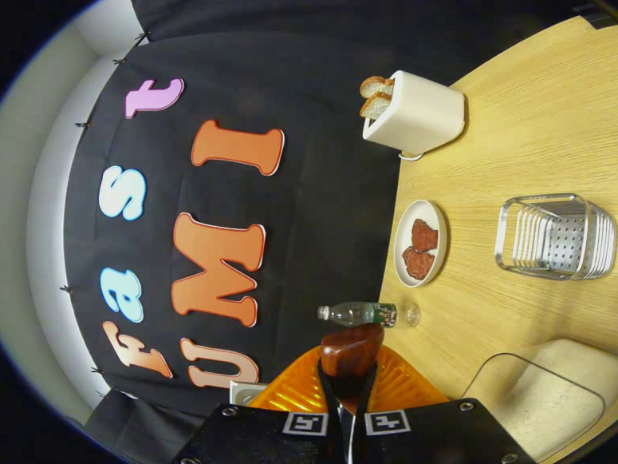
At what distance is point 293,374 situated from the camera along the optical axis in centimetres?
9.7

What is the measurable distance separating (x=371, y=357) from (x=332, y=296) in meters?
0.714

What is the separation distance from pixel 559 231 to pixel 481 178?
195 millimetres

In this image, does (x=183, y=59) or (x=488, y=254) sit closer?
(x=488, y=254)

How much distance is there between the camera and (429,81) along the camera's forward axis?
0.361 meters

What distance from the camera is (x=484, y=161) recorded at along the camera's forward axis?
337 mm

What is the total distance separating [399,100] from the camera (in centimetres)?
35.8

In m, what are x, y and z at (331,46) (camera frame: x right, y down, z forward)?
(0.048, -0.753, 0.692)

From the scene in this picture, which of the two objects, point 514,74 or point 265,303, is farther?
point 265,303

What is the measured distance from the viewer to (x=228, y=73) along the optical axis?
0.706m

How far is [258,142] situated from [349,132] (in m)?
0.289

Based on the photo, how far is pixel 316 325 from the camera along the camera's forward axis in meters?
0.796

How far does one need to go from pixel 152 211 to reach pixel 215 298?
1.262ft

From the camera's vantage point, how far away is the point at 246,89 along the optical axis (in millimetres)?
719

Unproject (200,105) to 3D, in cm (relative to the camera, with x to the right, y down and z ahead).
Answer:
(-38.7, -47.9, 71.9)

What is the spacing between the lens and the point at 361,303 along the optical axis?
1.594 ft

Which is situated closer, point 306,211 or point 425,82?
point 425,82
